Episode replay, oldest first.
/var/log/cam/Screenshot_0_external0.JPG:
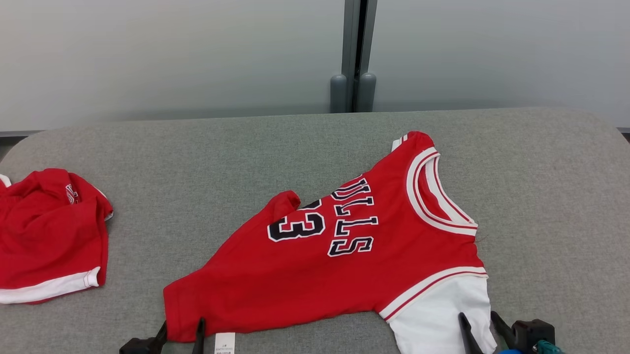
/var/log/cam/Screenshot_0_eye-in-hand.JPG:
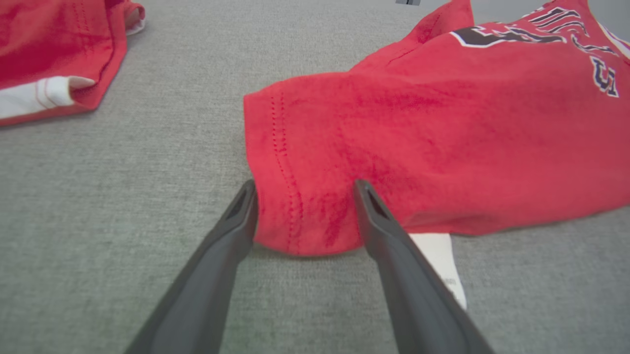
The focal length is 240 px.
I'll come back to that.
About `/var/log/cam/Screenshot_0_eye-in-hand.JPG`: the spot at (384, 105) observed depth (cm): 12.3
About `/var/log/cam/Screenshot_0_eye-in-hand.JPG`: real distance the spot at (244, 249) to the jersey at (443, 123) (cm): 11.2
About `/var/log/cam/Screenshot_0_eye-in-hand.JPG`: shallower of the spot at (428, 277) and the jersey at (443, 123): spot at (428, 277)
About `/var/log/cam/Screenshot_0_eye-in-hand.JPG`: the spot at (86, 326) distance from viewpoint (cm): 8.4
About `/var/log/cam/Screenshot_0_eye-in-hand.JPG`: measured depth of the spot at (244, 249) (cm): 8.0
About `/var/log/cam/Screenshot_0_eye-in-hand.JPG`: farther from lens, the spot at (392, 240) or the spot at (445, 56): spot at (445, 56)
